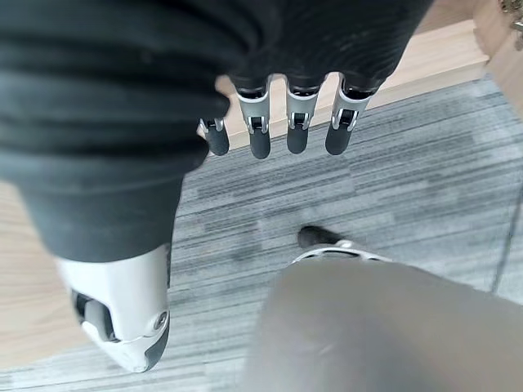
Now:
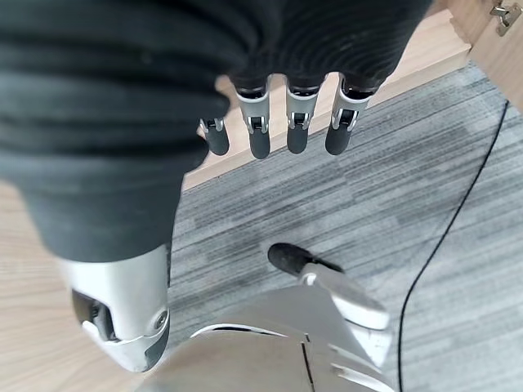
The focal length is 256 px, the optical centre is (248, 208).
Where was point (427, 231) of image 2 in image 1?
[420, 231]
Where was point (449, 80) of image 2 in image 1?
[463, 89]
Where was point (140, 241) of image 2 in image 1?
on the gripper
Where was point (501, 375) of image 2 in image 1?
hidden
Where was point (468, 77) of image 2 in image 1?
[482, 89]
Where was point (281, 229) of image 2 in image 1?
[280, 210]
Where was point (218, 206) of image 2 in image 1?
[223, 181]
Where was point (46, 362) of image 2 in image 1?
[41, 288]
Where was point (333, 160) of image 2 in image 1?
hidden
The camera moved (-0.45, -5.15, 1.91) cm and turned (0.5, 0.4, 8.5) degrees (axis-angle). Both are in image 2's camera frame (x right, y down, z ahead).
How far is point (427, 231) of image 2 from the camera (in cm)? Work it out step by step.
In image 1: (420, 231)
Lens distortion: small
With the camera's turn undone = (420, 231) rotated by (-0.5, -0.4, -8.5) degrees = (419, 208)
Parallax in y = 208 − 231 = -23 px
Pixels from centre = 208 − 208 = 0 px
Depth = (focal length × move down − pixels from centre × move ahead) / parallax = (256 × (-5.15) − 0 × 1.91) / (-23) = (-1318.4 − 0) / (-23) = -1318.4 / (-23) = 57.3 cm
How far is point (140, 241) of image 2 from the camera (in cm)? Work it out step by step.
In image 1: it moves with the camera, so can't triangulate
Estimated depth ≈ 6.4 cm
